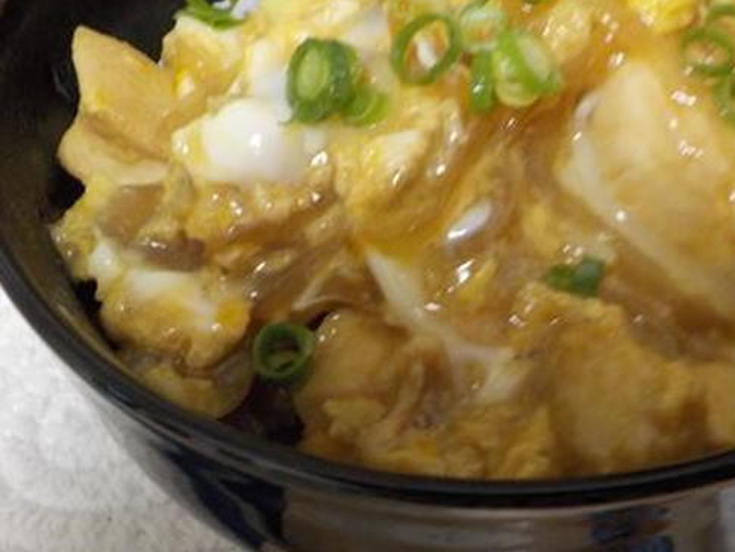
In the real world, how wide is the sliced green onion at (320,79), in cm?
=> Just about 1.0 centimetres.
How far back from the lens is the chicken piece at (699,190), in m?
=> 0.293 metres.
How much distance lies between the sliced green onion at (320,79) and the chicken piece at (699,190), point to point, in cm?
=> Around 5.8 centimetres, point to point.
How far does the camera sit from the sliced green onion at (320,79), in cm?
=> That's 29.9 centimetres.
